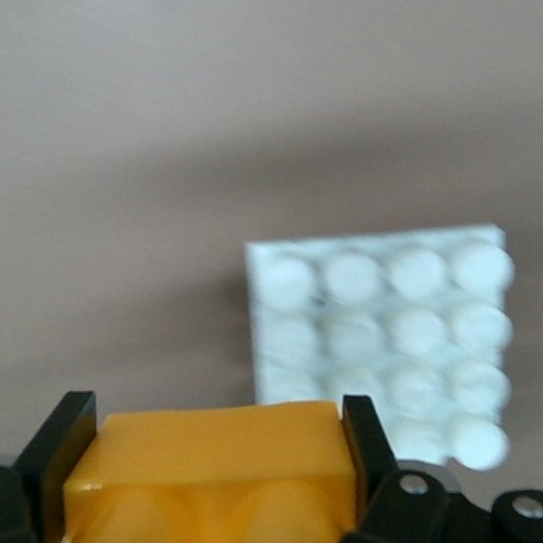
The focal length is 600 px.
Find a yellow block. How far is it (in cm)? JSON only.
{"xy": [253, 481], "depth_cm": 12.6}
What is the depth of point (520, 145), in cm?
30.4
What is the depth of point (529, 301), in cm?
32.2
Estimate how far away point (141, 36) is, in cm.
28.4
